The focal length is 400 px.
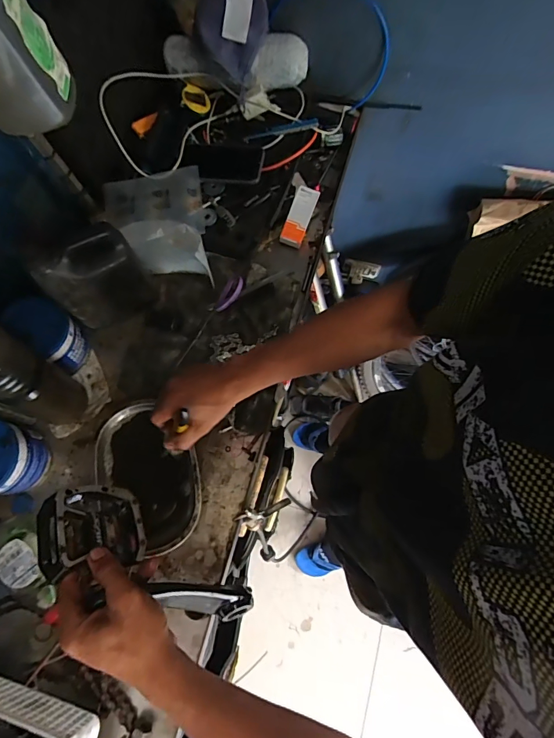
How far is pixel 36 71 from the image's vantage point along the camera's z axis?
0.791 feet

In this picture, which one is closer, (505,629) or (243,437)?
(505,629)

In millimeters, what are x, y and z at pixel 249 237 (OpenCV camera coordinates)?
(-46, -221, 661)

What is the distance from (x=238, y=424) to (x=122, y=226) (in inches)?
14.43

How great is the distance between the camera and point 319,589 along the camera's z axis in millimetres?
1309

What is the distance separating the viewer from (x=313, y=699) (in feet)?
3.980

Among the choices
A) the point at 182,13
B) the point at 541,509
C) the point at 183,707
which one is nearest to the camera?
the point at 541,509

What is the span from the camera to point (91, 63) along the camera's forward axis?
604 millimetres

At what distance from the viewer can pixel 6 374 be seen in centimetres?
45.0

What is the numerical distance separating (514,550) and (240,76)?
0.785m

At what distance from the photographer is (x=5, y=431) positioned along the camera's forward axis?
0.538 metres

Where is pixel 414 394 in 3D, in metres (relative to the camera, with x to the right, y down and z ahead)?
(0.158, 0.030, 0.453)

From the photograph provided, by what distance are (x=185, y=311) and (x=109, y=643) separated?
483mm

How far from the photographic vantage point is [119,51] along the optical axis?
632 millimetres

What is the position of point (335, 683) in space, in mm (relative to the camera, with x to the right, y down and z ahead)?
(183, 985, 1237)

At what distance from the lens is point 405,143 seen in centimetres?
84.7

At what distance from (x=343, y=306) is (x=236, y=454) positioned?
284mm

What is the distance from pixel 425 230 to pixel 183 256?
28.07 inches

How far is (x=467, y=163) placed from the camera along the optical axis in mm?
857

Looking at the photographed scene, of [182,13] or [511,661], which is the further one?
[182,13]

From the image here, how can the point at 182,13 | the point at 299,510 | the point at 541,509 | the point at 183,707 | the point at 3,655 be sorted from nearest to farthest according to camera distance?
the point at 541,509
the point at 183,707
the point at 3,655
the point at 182,13
the point at 299,510

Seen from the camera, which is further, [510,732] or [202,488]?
[202,488]

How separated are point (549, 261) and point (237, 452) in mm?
477
